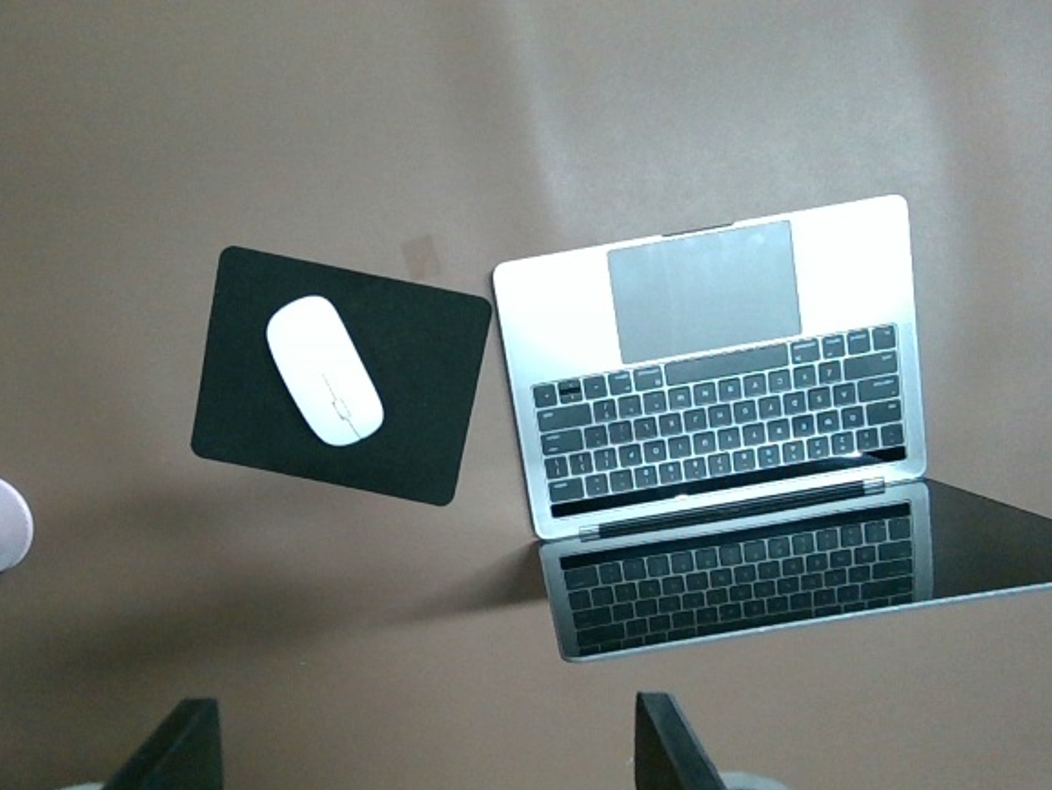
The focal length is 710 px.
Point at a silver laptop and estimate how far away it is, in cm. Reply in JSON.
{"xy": [714, 374], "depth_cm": 52.0}
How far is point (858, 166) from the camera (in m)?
0.50
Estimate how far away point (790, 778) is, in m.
0.58
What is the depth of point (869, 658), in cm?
56.0
